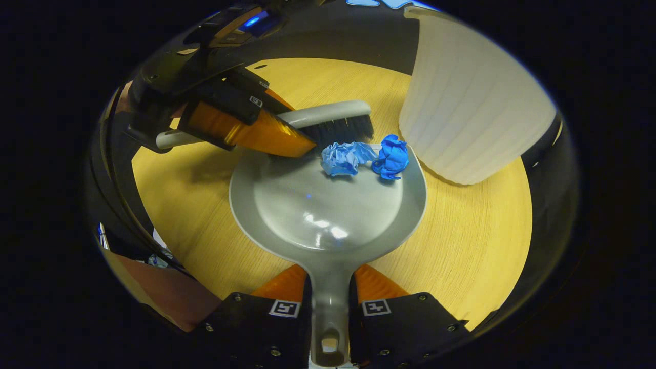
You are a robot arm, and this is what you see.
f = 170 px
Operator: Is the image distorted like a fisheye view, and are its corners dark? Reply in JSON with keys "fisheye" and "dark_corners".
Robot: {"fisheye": true, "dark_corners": true}
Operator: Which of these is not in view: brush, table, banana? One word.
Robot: Banana
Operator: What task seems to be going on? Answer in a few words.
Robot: Sweeping up crumpled paper
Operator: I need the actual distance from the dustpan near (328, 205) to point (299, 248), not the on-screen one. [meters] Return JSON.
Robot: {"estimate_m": 0.061}
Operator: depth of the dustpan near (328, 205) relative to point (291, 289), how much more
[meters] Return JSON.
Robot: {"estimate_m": 0.087}
